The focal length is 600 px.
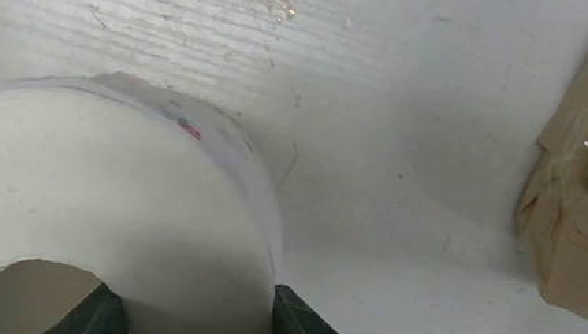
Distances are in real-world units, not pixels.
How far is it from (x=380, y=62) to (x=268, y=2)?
0.047m

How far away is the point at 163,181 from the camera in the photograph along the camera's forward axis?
0.384ft

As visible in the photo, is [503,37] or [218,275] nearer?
[218,275]

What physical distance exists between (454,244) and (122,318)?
158mm

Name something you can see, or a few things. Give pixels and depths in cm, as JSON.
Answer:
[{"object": "white red-dotted paper roll", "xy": [41, 184], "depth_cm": 11.5}]

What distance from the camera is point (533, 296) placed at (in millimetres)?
247

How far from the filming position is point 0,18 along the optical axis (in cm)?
22.2

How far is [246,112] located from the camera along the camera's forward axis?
0.231 metres

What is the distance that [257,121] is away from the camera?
0.232 metres

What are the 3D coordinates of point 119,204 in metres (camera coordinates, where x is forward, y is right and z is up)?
(0.117, -0.035, -0.008)

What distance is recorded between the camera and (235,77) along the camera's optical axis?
0.230 m

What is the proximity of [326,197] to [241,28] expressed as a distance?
7.3 cm

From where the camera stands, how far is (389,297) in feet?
0.802

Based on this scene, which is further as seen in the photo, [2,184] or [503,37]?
[503,37]

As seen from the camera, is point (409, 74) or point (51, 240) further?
point (409, 74)

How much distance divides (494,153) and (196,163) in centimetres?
15.4

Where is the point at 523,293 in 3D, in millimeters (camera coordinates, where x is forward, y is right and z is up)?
(247, 90, -51)

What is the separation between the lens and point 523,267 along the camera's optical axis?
0.245 m
